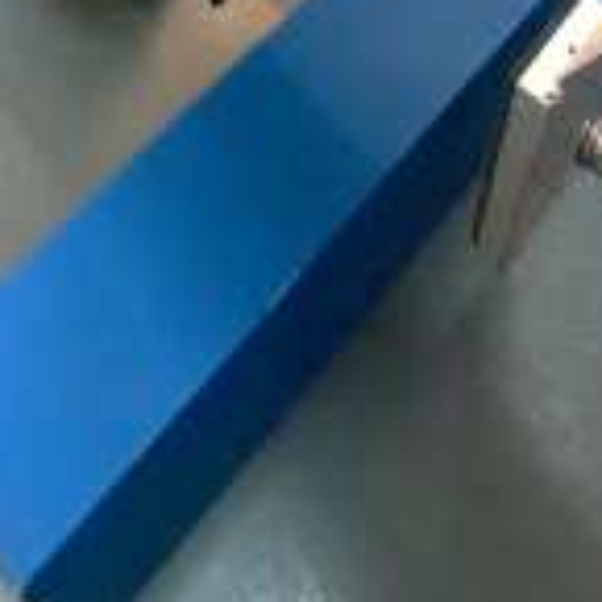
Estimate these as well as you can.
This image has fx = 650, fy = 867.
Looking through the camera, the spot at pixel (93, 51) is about 7.2 inches away.
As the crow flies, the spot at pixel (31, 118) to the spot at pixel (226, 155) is 3.2 inches.
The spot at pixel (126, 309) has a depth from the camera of 4.4 inches.
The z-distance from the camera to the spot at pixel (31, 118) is 6.9 inches.
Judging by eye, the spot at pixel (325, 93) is 5.0 inches from the camera.
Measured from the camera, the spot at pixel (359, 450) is 5.4 inches away.
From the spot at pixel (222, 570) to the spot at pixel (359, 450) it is 1.3 inches.
